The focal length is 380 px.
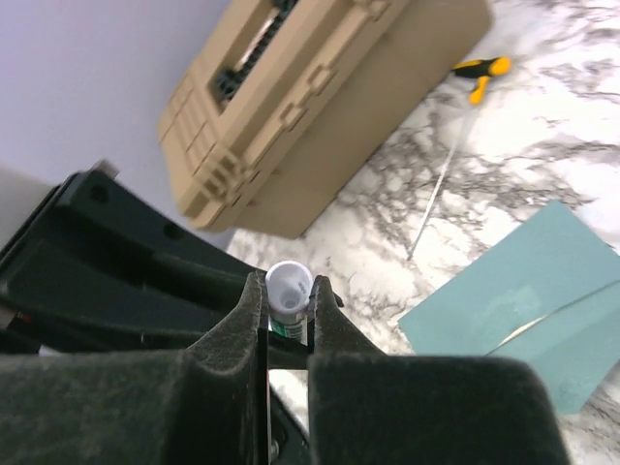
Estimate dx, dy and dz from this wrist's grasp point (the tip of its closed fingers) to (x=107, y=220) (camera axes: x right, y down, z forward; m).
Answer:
(-0.078, -0.026, 0.004)

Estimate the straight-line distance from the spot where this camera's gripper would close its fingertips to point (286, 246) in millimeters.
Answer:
499

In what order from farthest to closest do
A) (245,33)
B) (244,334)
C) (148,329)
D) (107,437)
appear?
(245,33) → (148,329) → (244,334) → (107,437)

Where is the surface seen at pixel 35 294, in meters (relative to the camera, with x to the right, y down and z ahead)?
(-0.097, 0.021, 0.131)

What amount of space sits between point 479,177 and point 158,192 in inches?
21.01

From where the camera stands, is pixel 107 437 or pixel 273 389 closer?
pixel 107 437

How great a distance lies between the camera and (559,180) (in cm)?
38.3

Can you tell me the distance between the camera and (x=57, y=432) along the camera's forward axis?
0.098ft

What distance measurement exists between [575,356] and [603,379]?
0.025m

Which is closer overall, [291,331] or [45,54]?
[291,331]

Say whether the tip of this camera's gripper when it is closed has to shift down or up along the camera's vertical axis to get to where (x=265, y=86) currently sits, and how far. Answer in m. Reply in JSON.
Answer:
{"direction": "up", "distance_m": 0.178}

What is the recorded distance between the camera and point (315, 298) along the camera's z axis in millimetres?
119

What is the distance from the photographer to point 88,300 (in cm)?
14.0

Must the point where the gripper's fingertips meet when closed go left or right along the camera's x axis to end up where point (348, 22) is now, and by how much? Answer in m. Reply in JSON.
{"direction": "right", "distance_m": 0.041}

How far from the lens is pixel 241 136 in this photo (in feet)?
1.405

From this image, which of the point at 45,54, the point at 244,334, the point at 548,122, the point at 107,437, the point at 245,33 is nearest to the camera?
the point at 107,437

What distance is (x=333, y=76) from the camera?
397mm

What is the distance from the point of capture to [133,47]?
1.880 feet

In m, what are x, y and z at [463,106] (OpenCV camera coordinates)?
(0.190, -0.163, 0.477)

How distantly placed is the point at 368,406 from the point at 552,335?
15.82 inches

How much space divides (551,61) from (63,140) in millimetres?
666

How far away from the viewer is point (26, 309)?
0.439ft

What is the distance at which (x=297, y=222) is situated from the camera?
1.924 feet

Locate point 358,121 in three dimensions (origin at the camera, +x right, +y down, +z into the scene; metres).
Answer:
(0.059, -0.146, 0.487)

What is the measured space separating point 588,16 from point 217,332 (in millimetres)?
511

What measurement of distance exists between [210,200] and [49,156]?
304mm
